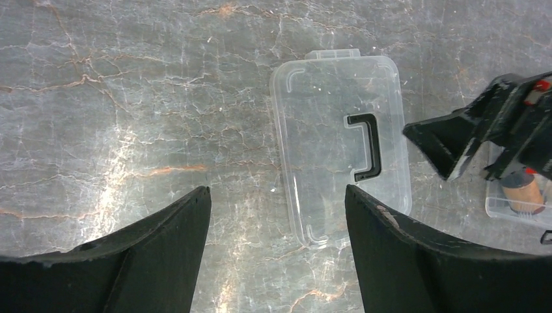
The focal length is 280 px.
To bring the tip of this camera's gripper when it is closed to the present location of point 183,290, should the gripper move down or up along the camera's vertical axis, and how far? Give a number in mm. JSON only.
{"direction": "down", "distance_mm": 32}

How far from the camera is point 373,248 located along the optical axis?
0.103 metres

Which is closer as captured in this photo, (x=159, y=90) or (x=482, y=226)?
(x=159, y=90)

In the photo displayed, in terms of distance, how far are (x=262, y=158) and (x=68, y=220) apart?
0.629 feet

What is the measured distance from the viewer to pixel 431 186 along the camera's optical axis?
0.414m

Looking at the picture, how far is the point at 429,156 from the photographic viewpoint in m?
0.280

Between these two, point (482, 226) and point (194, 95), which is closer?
point (194, 95)

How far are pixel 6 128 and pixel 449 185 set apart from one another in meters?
0.531

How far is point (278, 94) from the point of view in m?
0.321

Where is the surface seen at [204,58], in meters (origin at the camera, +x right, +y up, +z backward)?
(-0.079, 0.102, -0.289)

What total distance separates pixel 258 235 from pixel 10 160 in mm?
236

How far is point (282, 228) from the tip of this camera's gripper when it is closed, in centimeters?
19.1

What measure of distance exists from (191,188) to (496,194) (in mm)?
490

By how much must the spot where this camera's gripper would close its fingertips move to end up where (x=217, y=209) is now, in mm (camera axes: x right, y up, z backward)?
(-66, -37, -152)

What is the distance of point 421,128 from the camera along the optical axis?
0.934ft

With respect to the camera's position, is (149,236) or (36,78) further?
(36,78)

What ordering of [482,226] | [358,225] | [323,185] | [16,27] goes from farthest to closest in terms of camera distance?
[482,226], [323,185], [16,27], [358,225]

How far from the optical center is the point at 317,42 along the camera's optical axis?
0.336 metres

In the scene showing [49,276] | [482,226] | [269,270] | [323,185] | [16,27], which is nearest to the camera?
[49,276]

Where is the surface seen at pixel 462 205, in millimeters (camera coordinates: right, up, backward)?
(287, -76, -441)

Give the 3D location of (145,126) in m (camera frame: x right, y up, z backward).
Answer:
(-0.131, 0.030, -0.272)

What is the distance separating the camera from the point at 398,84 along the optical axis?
1.258 ft

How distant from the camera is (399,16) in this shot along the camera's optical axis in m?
0.379

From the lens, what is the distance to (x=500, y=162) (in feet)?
0.775

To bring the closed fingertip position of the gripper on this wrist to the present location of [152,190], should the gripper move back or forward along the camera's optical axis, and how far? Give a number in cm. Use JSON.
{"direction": "forward", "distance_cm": 12.8}

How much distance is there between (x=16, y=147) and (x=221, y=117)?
176 millimetres

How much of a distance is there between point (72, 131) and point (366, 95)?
12.80 inches
